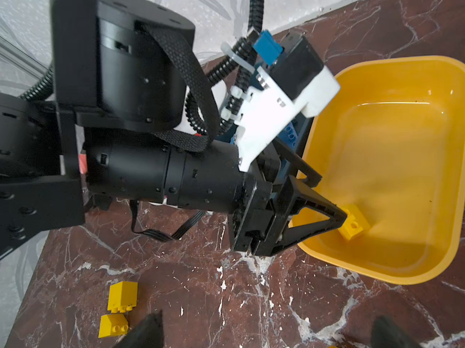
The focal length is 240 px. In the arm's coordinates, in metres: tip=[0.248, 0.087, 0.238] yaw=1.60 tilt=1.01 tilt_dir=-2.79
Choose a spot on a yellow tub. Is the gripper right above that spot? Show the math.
Yellow tub: pixel (388, 149)
Spot straight below the gripper: (350, 317)
Offset right in the picture: about 0.081 m
Offset up in the picture: about 0.189 m
Picture right, in the arm's axes = (cos(yaw), sin(yaw)) = (cos(1.60), sin(1.60)) = (-0.029, 1.000)
Picture up, in the arm's axes = (-sin(yaw), cos(yaw)) = (-1.000, -0.029)
Move = offset right * picture right + offset up * picture up = 0.081 * (-0.029, 1.000) + 0.189 * (-1.000, -0.029) = (-0.191, 0.076) m
Goal = tip + move = (0.248, 0.087) + (-0.191, 0.076) = (0.057, 0.163) m
Distance to move = sqrt((-0.191)^2 + 0.076^2) = 0.206 m
Lined up (within 0.02 m)? 0.206 >= 0.02, so no
